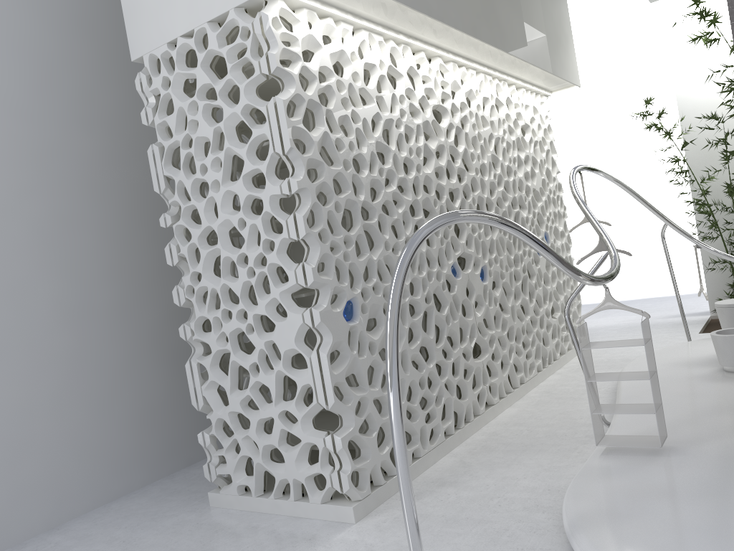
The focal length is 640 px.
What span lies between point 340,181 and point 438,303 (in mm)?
1508

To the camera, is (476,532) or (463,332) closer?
(476,532)

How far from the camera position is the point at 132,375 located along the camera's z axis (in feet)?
17.0

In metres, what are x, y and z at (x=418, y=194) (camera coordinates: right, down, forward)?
(0.39, -0.62, 4.88)

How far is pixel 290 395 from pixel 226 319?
131 cm

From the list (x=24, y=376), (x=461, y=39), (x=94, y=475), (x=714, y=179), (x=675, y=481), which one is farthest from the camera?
(x=714, y=179)

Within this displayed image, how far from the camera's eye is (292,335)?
12.5 ft

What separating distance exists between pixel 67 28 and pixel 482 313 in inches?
163

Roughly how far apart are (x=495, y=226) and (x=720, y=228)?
6.82m

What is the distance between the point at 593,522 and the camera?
2.90 meters

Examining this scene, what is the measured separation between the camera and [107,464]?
4.92 metres

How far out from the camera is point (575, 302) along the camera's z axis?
25.2ft

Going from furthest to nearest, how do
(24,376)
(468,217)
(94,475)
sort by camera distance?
(94,475)
(24,376)
(468,217)

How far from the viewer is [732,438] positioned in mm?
3625

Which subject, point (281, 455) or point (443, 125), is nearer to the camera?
point (281, 455)

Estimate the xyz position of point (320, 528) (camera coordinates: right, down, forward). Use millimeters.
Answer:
(-271, 1482, 3727)

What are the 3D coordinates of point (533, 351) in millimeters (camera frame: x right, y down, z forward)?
(1660, 753, 6333)

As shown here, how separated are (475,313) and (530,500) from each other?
78.3 inches

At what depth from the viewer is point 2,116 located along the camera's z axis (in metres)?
4.59

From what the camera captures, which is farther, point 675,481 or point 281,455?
point 281,455

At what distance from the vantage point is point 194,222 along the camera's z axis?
4246mm

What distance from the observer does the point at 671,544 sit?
2596mm

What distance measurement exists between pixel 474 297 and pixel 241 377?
215cm
